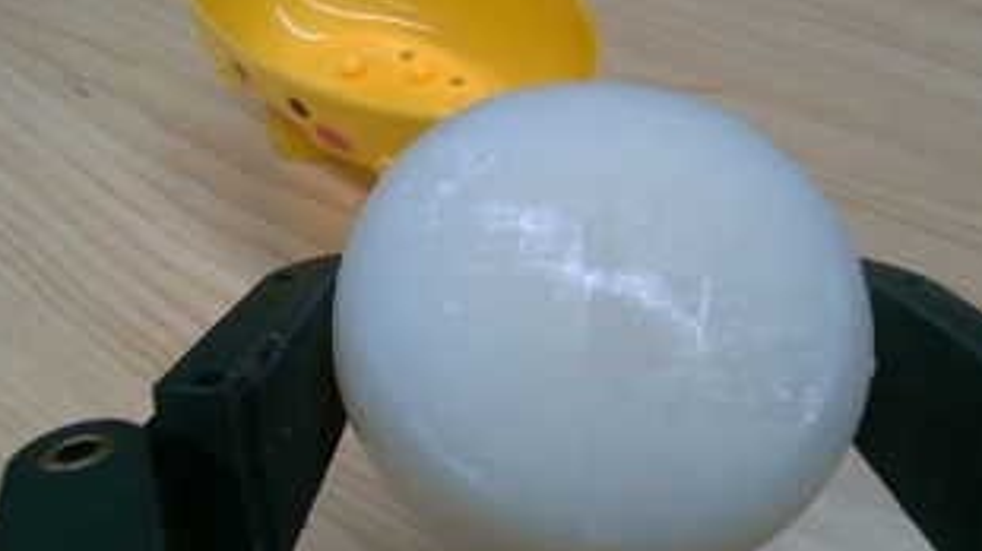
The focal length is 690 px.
Q: To reach the white ball, which way would the yellow bowl @ [381, 14] need to slide across the image, right or left?
A: right
Q: width of the white ball less than 10cm? Write 1 for yes and 0 for no.
A: 1
Q: If the yellow bowl @ [381, 14] is the reference, is the white ball farther from the camera or closer?
A: closer
Q: with the white ball as reference, is the yellow bowl @ [381, 14] up or down in the image
A: up
